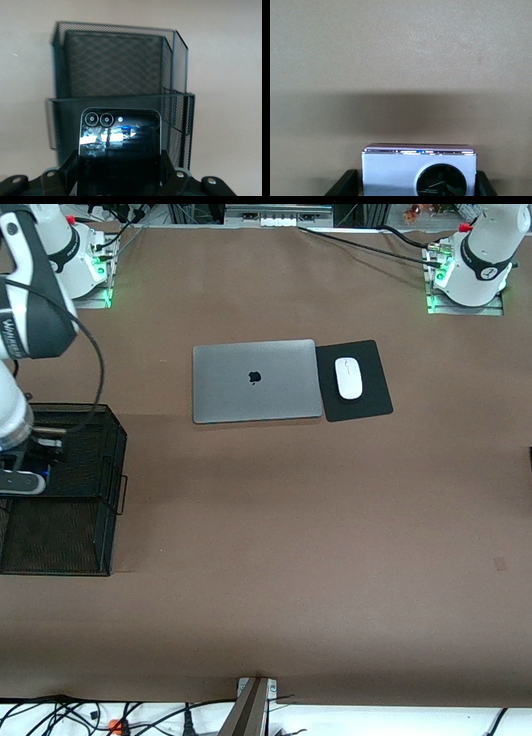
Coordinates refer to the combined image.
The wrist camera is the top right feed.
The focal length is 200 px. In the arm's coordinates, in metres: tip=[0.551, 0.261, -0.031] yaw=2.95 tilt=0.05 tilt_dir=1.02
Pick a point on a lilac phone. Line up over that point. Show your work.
Lilac phone: at (391, 180)
Going straight down, the gripper lands at: (416, 175)
Error right in the image ≈ -0.012 m
Error up in the image ≈ 0.017 m, ignoring height (the point only appears below the landing spot because of the viewpoint)
Image right, in the arm's axes = (cos(yaw), sin(yaw)) = (cos(2.95), sin(2.95)) = (-0.982, 0.190)
Image up, in the arm's axes = (-sin(yaw), cos(yaw)) = (-0.190, -0.982)
Move = error right * image right + error up * image up = -0.012 * (-0.982, 0.190) + 0.017 * (-0.190, -0.982) = (0.009, -0.019) m
New position = tip + move = (0.551, 0.261) + (0.009, -0.019) = (0.560, 0.242) m
Length of the move = sqrt(0.009^2 + (-0.019)^2) = 0.021 m
Lined up before the move (within 0.02 m)? 0.021 >= 0.02, so no
